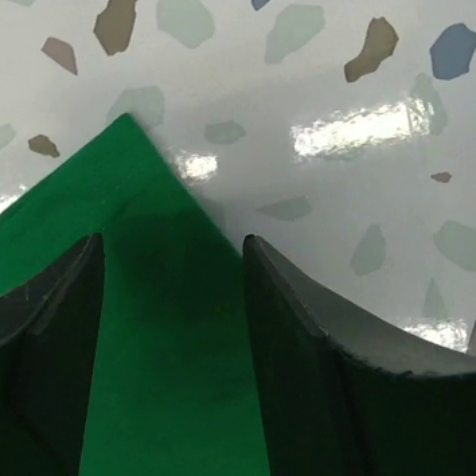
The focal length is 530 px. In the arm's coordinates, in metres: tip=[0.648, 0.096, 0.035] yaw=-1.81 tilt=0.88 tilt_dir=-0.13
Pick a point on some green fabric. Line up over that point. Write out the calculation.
Green fabric: pixel (172, 433)
Spot straight below the gripper: (175, 245)
Error right in the image ≈ -0.002 m
Error up in the image ≈ -0.059 m
Image right, in the arm's axes = (cos(yaw), sin(yaw)) = (cos(-1.81), sin(-1.81)) = (-0.237, -0.972)
Image up, in the arm's axes = (-sin(yaw), cos(yaw)) = (0.972, -0.237)
Move = error right × image right + error up × image up = -0.002 × (-0.237, -0.972) + (-0.059) × (0.972, -0.237) = (-0.057, 0.016) m
Goal = tip + move = (0.648, 0.096) + (-0.057, 0.016) = (0.591, 0.112) m
Distance to move = √((-0.057)² + 0.016²) = 0.059 m
Lined up before moving (within 0.02 m)? 0.059 ≥ 0.02, so no
